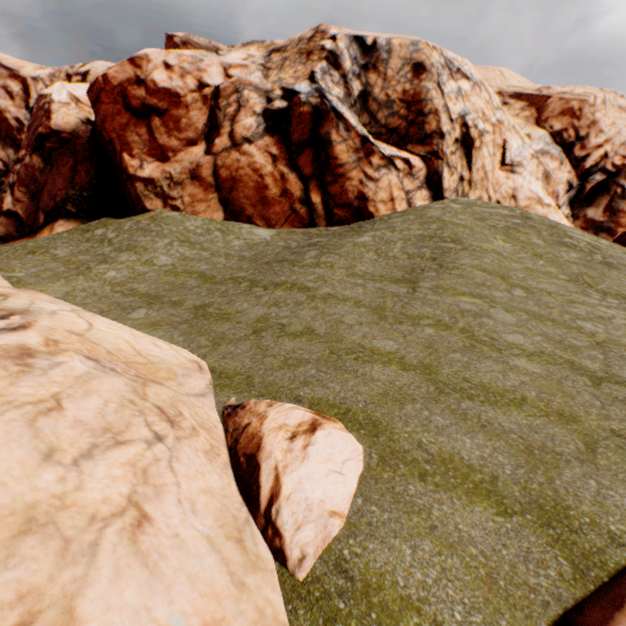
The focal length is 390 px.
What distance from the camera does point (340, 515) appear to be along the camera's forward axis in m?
5.88

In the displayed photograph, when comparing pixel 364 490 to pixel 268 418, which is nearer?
pixel 364 490

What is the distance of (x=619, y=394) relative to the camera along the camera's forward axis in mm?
9819

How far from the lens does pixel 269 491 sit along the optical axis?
614cm

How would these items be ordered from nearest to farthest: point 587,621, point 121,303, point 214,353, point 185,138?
point 587,621
point 214,353
point 121,303
point 185,138

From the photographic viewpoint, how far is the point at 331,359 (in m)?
10.8

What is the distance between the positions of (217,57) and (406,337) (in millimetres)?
27609

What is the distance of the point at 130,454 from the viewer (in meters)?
5.77

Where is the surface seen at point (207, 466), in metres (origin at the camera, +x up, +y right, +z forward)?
(-2.72, -1.87, 6.66)

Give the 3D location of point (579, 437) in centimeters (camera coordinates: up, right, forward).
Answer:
(-257, 543, 816)

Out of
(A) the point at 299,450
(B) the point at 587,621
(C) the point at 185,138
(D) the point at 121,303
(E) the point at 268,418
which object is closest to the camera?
(B) the point at 587,621

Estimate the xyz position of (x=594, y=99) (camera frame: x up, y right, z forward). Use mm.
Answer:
(21388, 28309, 42946)

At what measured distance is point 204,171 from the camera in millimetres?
27325

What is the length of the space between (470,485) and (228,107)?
1116 inches

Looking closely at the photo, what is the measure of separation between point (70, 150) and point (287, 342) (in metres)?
30.9

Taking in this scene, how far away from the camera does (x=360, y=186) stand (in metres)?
27.9

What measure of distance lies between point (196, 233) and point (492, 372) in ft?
67.2

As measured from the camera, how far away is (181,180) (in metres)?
27.4

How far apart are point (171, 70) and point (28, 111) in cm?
2481

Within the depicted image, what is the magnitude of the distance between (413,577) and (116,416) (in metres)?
5.20

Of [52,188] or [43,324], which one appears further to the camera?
[52,188]

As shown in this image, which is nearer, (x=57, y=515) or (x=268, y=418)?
(x=57, y=515)

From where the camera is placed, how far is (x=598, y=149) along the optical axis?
4269cm
